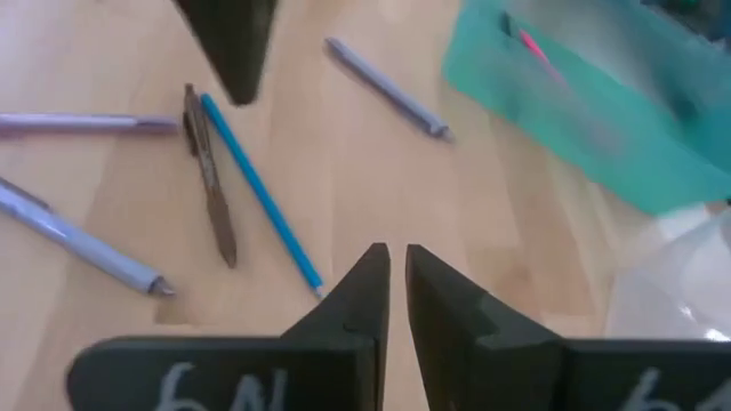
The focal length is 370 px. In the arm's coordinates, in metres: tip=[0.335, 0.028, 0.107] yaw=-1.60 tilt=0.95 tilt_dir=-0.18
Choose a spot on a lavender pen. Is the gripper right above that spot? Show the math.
Lavender pen: pixel (47, 123)
Where the gripper would land: (338, 352)
Offset right in the image ≈ -0.189 m
Offset up in the image ≈ 0.120 m
Image right, in the arm's axes = (cos(yaw), sin(yaw)) = (cos(-1.60), sin(-1.60)) = (-0.029, -1.000)
Image up, in the arm's axes = (-sin(yaw), cos(yaw)) = (1.000, -0.029)
Move = offset right × image right + offset up × image up = -0.189 × (-0.029, -1.000) + 0.120 × (1.000, -0.029) = (0.125, 0.186) m
Goal = tip + move = (0.335, 0.028) + (0.125, 0.186) = (0.460, 0.214) m
Distance to move = √(0.125² + 0.186²) = 0.224 m
Lined up (within 0.02 m)? 0.224 ≥ 0.02, so no
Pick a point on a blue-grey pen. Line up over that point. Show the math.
Blue-grey pen: pixel (425, 119)
Where the gripper would land: (338, 352)
Offset right in the image ≈ 0.061 m
Offset up in the image ≈ 0.180 m
Image right, in the arm's axes = (cos(yaw), sin(yaw)) = (cos(-1.60), sin(-1.60)) = (-0.029, -1.000)
Image up, in the arm's axes = (-sin(yaw), cos(yaw)) = (1.000, -0.029)
Move = offset right × image right + offset up × image up = 0.061 × (-0.029, -1.000) + 0.180 × (1.000, -0.029) = (0.178, -0.066) m
Goal = tip + move = (0.335, 0.028) + (0.178, -0.066) = (0.513, -0.038) m
Distance to move = √(0.178² + (-0.066)²) = 0.190 m
Lined up already (within 0.02 m)? 0.190 ≥ 0.02, so no
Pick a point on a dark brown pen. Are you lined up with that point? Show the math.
Dark brown pen: pixel (194, 118)
Where the gripper would land: (338, 352)
Offset right in the image ≈ -0.109 m
Offset up in the image ≈ 0.145 m
Image right, in the arm's axes = (cos(yaw), sin(yaw)) = (cos(-1.60), sin(-1.60)) = (-0.029, -1.000)
Image up, in the arm's axes = (-sin(yaw), cos(yaw)) = (1.000, -0.029)
Move = offset right × image right + offset up × image up = -0.109 × (-0.029, -1.000) + 0.145 × (1.000, -0.029) = (0.148, 0.105) m
Goal = tip + move = (0.335, 0.028) + (0.148, 0.105) = (0.483, 0.133) m
Distance to move = √(0.148² + 0.105²) = 0.181 m
Lined up (within 0.02 m)? 0.181 ≥ 0.02, so no
